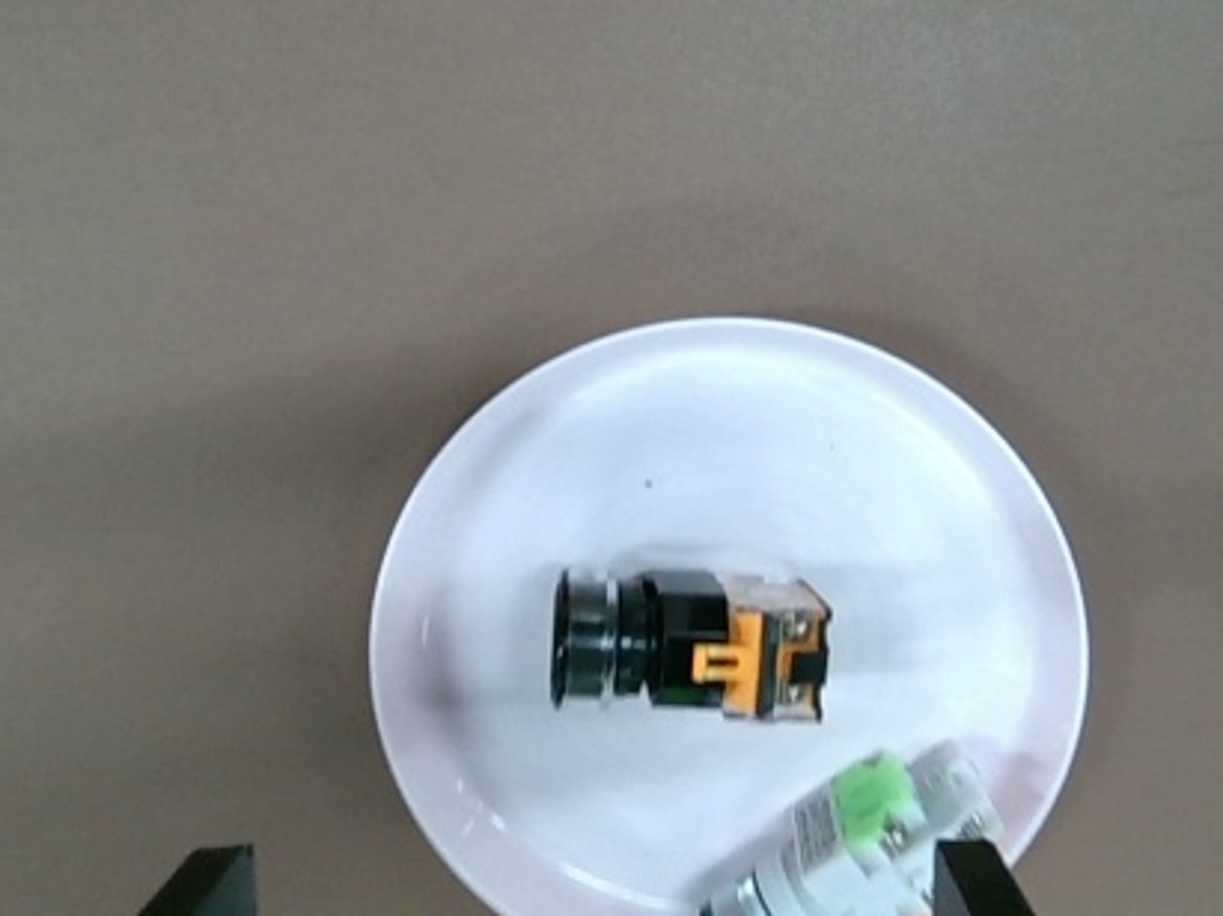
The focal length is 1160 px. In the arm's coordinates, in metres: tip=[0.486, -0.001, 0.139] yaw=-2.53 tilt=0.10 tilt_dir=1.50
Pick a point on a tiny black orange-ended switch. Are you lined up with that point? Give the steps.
Tiny black orange-ended switch: at (679, 634)
Spot straight below the gripper: (652, 591)
Offset right in the picture ≈ 0.008 m
Offset up in the picture ≈ -0.007 m
Picture right, in the arm's axes = (cos(yaw), sin(yaw)) = (cos(-2.53), sin(-2.53)) = (-0.819, -0.574)
Picture up, in the arm's axes = (-sin(yaw), cos(yaw)) = (0.574, -0.819)
Move = offset right × picture right + offset up × picture up = 0.008 × (-0.819, -0.574) + (-0.007) × (0.574, -0.819) = (-0.011, 0.001) m
New position = tip + move = (0.486, -0.001) + (-0.011, 0.001) = (0.475, 0.000) m
Distance to move = √((-0.011)² + 0.001²) = 0.011 m
Lined up (within 0.02 m)? 0.011 < 0.02, so yes
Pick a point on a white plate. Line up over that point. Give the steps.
White plate: at (745, 447)
Spot straight below the gripper: (652, 591)
Offset right in the picture ≈ 0.023 m
Offset up in the picture ≈ 0.031 m
Picture right, in the arm's axes = (cos(yaw), sin(yaw)) = (cos(-2.53), sin(-2.53)) = (-0.819, -0.574)
Picture up, in the arm's axes = (-sin(yaw), cos(yaw)) = (0.574, -0.819)
Move = offset right × picture right + offset up × picture up = 0.023 × (-0.819, -0.574) + 0.031 × (0.574, -0.819) = (-0.001, -0.039) m
New position = tip + move = (0.486, -0.001) + (-0.001, -0.039) = (0.485, -0.040) m
Distance to move = √((-0.001)² + (-0.039)²) = 0.039 m
Already lined up (within 0.02 m)? 0.039 ≥ 0.02, so no
